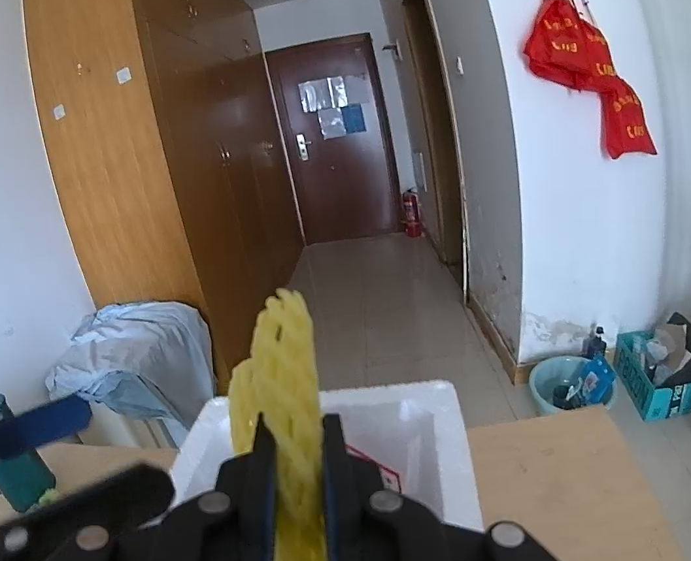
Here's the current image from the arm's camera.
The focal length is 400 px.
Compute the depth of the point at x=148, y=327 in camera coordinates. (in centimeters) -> 139 centimeters
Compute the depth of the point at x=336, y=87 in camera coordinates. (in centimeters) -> 353 centimeters
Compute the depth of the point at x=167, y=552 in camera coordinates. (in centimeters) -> 5 centimeters
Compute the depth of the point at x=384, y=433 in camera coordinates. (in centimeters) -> 25 centimeters
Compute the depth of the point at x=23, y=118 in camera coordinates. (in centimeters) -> 118 centimeters
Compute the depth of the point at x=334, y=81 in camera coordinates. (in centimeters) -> 350 centimeters
